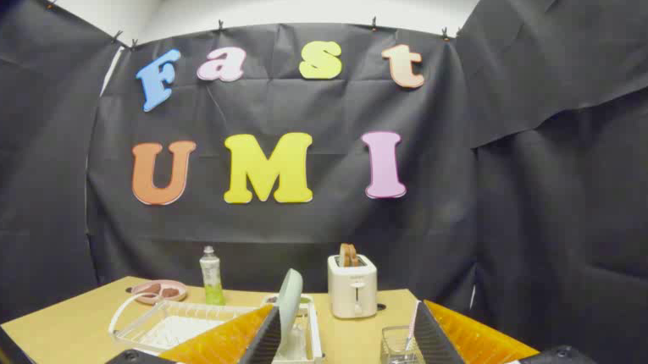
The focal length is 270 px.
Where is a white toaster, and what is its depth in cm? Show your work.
Position in the image: (351, 280)
Endpoints: (328, 286), (376, 286)
Size in the image = 376 - 328 = 48 px
Physical size: about 13.0 cm
Distance from the camera = focal length * physical size / size in the image = 270 * 13.0 / 48 = 73.1 cm
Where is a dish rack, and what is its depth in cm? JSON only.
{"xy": [174, 322], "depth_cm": 53.3}
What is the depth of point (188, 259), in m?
0.953
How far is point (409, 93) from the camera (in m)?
1.135
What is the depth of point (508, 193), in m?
0.870
